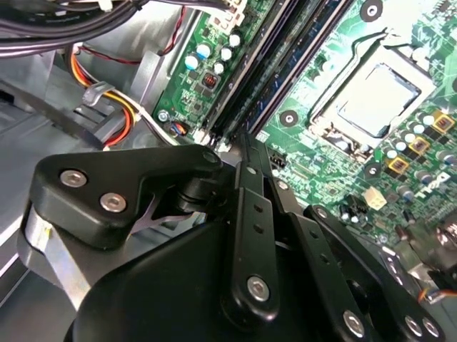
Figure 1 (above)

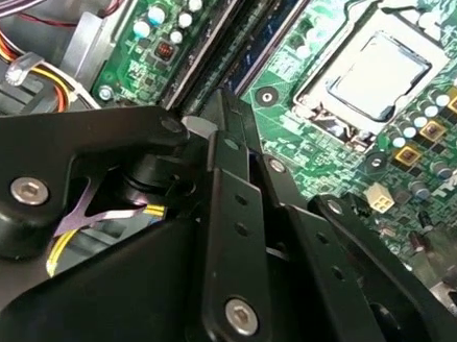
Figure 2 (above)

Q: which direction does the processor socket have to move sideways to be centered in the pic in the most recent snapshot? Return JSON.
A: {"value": "left"}
